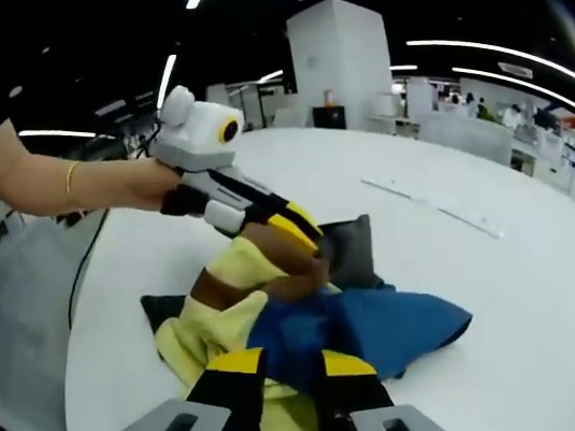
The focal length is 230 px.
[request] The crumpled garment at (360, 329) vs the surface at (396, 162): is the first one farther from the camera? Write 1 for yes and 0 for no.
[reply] 0
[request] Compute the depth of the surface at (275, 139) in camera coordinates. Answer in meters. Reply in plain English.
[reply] The surface at (275, 139) appears at a camera distance of 1.117 meters.
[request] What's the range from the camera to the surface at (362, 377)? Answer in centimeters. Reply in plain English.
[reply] The surface at (362, 377) lies at roughly 6.9 centimeters from the camera.
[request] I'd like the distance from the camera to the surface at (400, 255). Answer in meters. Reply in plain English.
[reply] The surface at (400, 255) sits 0.234 meters from the camera.
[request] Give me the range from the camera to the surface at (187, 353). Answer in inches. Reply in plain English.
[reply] The surface at (187, 353) lies at roughly 5.9 inches from the camera.
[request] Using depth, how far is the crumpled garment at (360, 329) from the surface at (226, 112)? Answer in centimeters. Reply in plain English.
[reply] distance from the crumpled garment at (360, 329) to the surface at (226, 112) is roughly 20.4 centimeters
